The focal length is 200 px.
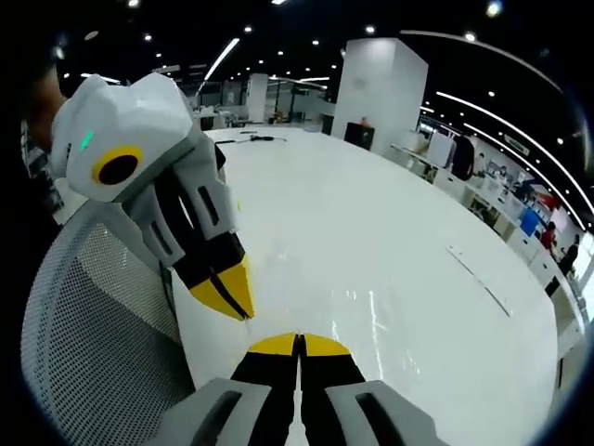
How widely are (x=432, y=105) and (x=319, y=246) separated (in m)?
4.425

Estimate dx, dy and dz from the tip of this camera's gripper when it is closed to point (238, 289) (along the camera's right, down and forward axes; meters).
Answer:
(-0.056, -0.013, 0.015)

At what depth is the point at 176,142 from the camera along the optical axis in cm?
7.2

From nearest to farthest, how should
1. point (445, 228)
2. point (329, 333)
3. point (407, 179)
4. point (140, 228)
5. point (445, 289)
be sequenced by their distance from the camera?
point (140, 228) → point (329, 333) → point (445, 289) → point (445, 228) → point (407, 179)

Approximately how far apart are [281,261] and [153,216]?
0.206 m

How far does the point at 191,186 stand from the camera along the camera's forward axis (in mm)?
106

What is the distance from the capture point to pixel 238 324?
20.7 centimetres

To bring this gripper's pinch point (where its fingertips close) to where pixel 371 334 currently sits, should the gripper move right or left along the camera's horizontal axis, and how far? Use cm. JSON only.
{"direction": "right", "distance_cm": 8.1}

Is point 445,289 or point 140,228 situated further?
point 445,289

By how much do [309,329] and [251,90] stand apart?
5757mm

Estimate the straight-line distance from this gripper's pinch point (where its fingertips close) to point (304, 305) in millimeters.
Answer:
117

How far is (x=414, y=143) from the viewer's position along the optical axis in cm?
163.4

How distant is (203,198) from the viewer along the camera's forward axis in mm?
112

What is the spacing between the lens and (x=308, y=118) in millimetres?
4145

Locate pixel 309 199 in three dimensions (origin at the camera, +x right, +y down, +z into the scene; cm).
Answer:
(2.8, -8.3, 45.1)

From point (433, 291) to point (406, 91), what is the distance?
8.455 feet

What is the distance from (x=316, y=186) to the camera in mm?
509

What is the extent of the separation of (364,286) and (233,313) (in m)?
0.193

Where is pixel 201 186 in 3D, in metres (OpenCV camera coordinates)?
(-0.059, -0.030, 0.109)

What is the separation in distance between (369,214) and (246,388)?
437 mm

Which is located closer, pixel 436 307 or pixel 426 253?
pixel 436 307

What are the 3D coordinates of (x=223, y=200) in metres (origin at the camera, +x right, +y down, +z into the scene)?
(-0.047, -0.022, 0.116)

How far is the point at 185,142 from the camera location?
0.080 metres

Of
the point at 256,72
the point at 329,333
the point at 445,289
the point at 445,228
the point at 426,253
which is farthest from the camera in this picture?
the point at 256,72

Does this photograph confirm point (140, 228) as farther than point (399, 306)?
No

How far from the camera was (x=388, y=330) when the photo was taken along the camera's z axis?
8.47 inches

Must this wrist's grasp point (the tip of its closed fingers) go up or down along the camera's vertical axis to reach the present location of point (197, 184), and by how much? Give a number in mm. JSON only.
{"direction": "up", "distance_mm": 87}
